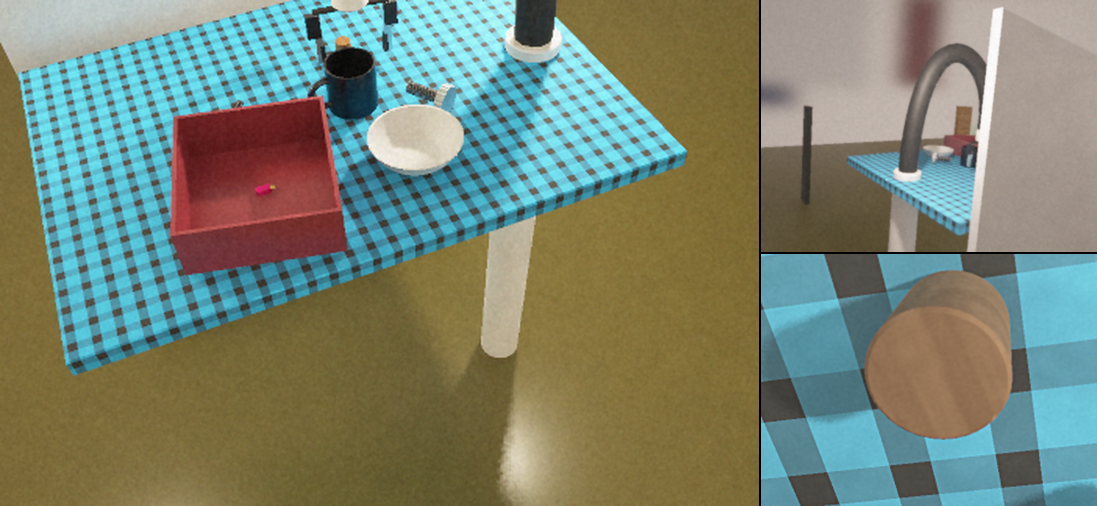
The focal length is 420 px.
the cylinder at pixel (943, 356) z distance from camera = 7.3 cm
Distance (the cylinder at pixel (943, 356), point (1017, 449)) = 5.2 cm
point (842, 371) depth value = 11.2 cm
point (833, 323) depth from viewpoint = 10.6 cm
depth to point (837, 297) = 10.3 cm
point (833, 323) → point (837, 297) length = 0.6 cm
point (1074, 339) z-depth = 9.8 cm
